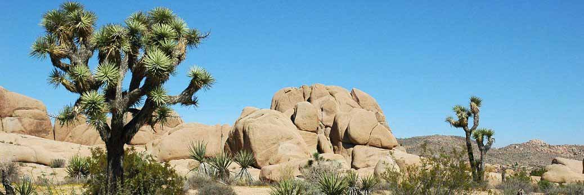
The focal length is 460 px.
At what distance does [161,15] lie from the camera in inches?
578

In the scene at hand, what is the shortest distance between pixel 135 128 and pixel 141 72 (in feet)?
5.35

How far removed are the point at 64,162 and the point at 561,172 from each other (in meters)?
29.5

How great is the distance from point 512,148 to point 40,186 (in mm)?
73951

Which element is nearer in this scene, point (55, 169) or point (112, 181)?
point (112, 181)

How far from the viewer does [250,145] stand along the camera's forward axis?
27.5m

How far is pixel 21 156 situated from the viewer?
84.3 feet

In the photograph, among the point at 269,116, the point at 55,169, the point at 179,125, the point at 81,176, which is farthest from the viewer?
the point at 179,125

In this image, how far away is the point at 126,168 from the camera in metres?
14.4

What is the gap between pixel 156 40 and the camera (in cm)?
1378

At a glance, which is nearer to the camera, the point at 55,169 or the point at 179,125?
the point at 55,169

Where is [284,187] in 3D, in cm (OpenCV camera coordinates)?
(-24, 282, 1441)

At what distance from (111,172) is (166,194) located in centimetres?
171

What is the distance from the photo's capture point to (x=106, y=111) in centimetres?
1245

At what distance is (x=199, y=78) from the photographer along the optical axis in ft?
43.4

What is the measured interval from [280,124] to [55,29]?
1733 centimetres

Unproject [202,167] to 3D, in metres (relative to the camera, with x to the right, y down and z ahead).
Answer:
(-4.00, 3.12, 20.41)

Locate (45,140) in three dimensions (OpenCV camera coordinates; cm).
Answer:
(-1598, 279, 2967)

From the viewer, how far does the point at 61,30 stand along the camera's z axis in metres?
13.4

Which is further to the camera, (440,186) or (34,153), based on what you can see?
(34,153)

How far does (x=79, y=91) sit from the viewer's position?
12.9 metres

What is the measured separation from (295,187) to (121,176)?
5.37m

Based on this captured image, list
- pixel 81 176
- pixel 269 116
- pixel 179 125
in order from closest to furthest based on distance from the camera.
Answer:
pixel 81 176 < pixel 269 116 < pixel 179 125
